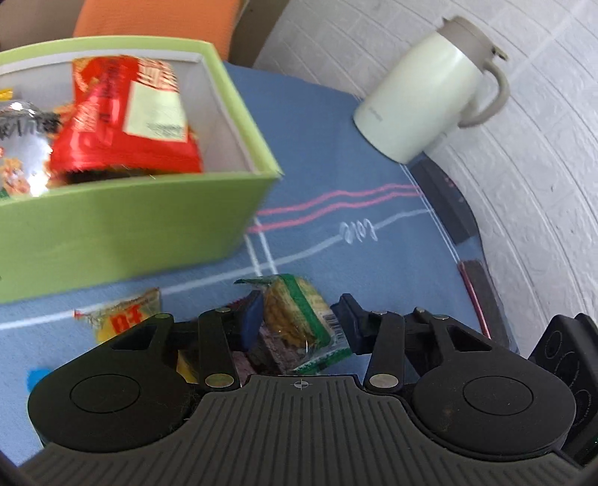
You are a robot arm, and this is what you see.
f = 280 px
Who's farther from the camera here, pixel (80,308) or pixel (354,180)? pixel (354,180)
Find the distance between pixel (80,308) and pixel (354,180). Roughly 0.307 metres in a straight line.
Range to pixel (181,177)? Approximately 0.103 metres.
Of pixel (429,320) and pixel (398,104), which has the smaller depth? Pixel (429,320), it seems.
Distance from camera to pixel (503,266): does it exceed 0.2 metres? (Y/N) Y
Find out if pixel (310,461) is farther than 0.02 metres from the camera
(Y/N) Y
